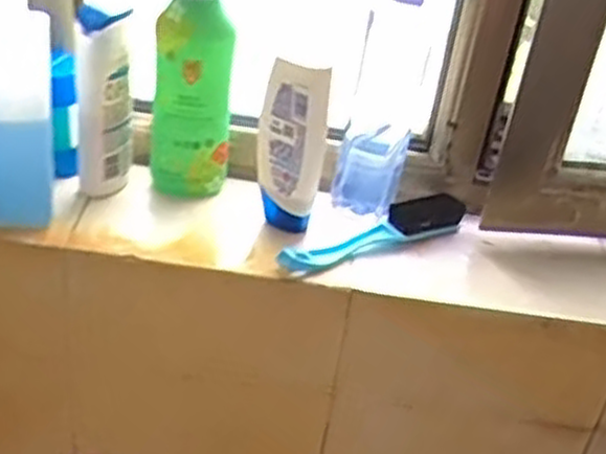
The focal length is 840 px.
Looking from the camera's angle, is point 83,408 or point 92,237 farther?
point 83,408

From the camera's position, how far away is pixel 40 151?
2.349 ft

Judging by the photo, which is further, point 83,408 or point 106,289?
point 83,408

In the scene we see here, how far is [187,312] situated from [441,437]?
0.272 meters

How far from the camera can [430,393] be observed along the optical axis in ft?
2.543

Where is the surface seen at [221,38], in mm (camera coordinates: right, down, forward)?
(-70, -163, 732)

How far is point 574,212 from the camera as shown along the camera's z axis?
79.0cm

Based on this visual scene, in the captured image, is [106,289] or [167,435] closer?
[106,289]

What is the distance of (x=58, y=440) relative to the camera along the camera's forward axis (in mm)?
840

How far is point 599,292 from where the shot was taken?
776mm

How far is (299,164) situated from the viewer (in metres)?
0.753

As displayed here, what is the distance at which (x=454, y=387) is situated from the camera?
30.26 inches

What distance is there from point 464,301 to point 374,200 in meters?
0.154

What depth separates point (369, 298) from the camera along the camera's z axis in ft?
2.378

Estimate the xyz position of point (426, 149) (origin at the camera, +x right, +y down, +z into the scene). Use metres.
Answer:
(0.124, -0.078, 0.848)

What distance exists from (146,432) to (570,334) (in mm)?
424

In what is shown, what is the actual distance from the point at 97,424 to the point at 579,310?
47.5 centimetres

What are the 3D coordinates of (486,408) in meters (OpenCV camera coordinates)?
(0.171, 0.169, 0.780)

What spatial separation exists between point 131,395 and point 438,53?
440mm

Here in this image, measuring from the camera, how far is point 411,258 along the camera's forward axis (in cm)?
76.9

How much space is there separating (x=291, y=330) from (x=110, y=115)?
0.252 m
